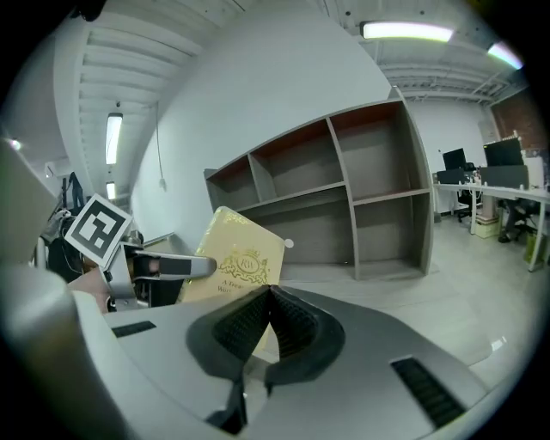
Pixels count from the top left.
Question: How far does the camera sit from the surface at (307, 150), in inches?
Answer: 19.1 in.

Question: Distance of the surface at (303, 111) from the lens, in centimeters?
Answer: 44.2 cm.

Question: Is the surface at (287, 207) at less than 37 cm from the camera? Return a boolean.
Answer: False

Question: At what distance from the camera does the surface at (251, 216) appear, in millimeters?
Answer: 677 mm.

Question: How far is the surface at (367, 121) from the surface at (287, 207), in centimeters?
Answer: 46.1 cm.

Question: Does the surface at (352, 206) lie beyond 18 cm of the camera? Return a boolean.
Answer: True

